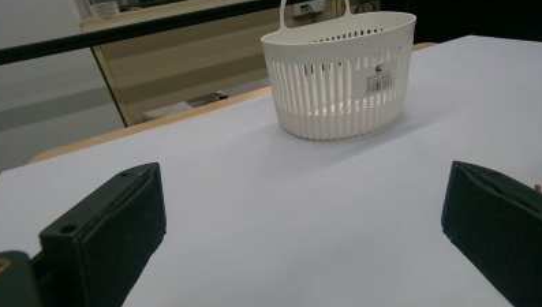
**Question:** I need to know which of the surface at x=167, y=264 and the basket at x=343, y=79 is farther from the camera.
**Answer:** the basket at x=343, y=79

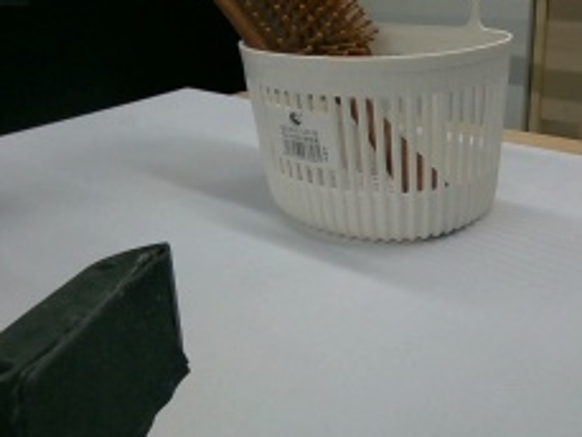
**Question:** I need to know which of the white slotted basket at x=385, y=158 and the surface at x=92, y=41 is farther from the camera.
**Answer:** the surface at x=92, y=41

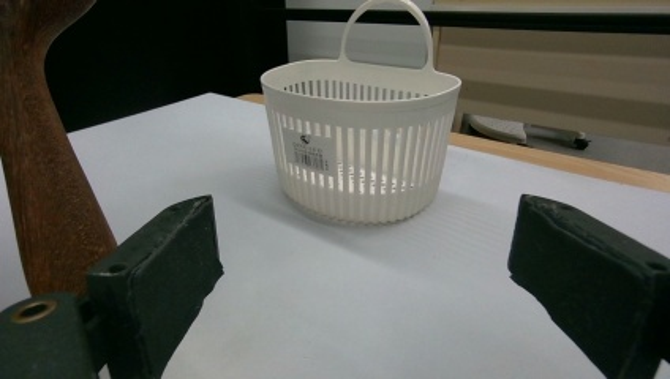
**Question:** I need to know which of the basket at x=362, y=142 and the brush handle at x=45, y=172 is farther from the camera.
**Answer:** the basket

